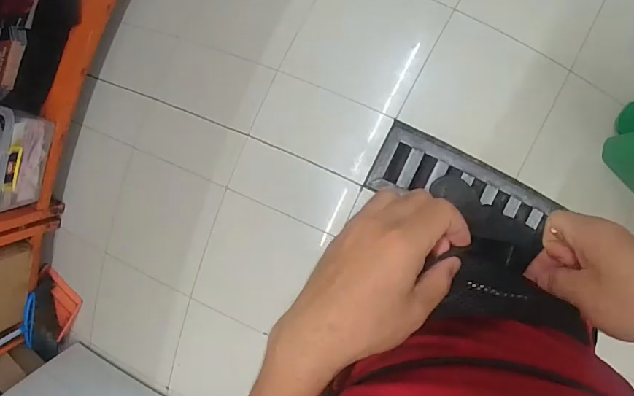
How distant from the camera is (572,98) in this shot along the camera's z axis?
120.0 cm

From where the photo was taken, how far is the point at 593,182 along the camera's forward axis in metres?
1.185

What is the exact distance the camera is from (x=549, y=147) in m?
1.233

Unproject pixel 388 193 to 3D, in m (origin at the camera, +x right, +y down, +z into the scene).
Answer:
(0.052, -0.004, 0.330)

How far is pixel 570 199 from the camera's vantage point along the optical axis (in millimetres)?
1207

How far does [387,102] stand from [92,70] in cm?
108.5

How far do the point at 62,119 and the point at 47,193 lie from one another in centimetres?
26.3

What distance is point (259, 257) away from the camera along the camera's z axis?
143.6cm

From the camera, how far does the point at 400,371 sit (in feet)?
0.988

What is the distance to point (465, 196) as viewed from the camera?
1251 millimetres

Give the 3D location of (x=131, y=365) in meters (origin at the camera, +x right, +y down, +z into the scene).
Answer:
(-0.747, 0.591, 1.553)

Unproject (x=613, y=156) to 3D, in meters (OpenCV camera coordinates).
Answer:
(0.861, -0.170, 1.128)

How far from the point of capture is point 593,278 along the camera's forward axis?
24.6cm

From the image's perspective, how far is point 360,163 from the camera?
1.350 metres
